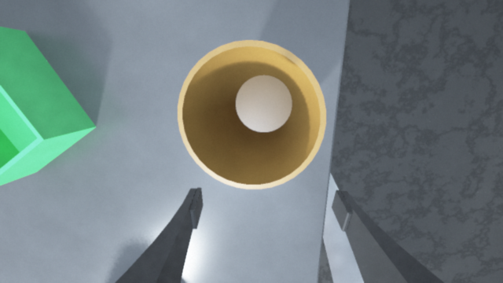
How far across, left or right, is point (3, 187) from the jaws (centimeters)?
34.0 cm left.
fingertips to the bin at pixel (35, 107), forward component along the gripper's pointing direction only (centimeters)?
About 11.4 cm.
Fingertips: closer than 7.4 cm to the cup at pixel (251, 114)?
No.
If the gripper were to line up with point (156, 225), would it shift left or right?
Left.
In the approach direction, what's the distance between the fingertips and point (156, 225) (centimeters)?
About 11.3 cm.
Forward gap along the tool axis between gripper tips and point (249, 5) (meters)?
About 0.144 m.
